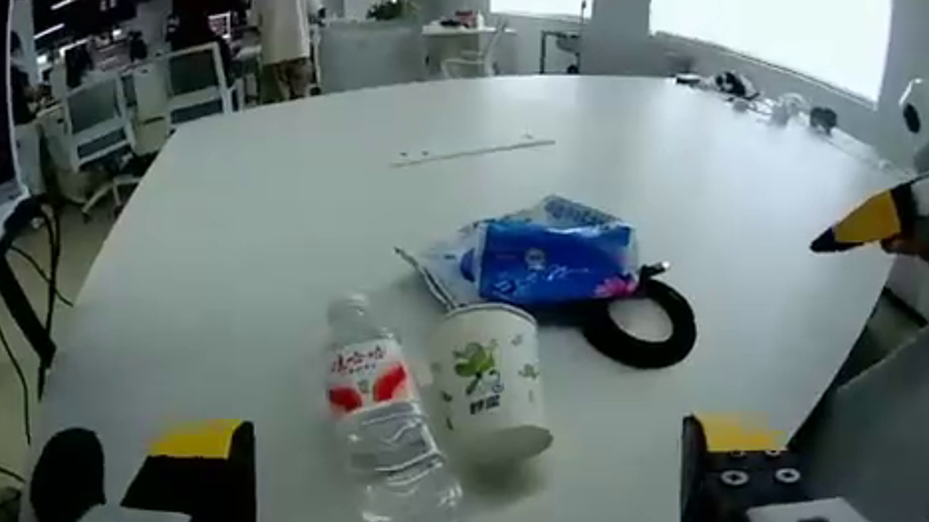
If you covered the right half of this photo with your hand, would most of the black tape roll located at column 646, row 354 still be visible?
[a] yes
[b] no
b

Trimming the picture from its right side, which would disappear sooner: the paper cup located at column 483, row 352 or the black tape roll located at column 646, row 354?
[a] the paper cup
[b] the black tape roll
b

